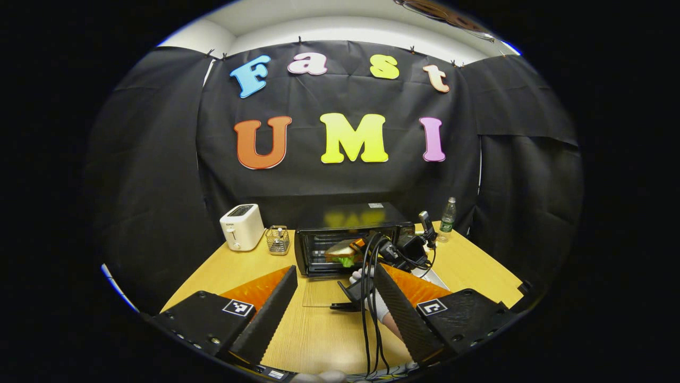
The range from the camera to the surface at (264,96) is 66 cm.
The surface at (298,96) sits 69 cm from the camera.
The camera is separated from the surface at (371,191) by 79 cm.
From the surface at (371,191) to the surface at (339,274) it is 47 cm.
